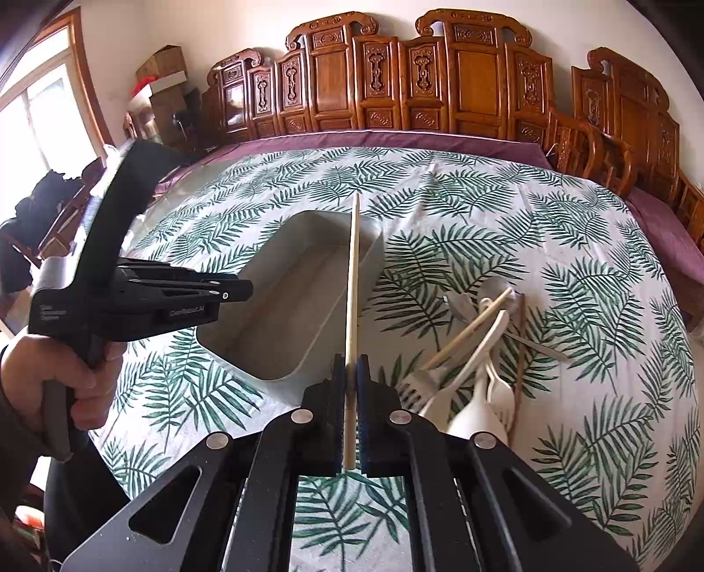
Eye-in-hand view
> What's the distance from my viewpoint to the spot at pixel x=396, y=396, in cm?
9.2cm or so.
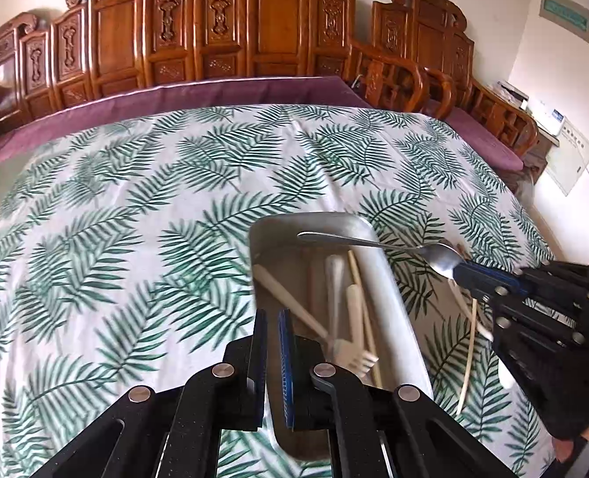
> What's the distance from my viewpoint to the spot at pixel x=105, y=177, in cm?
34.0cm or so.
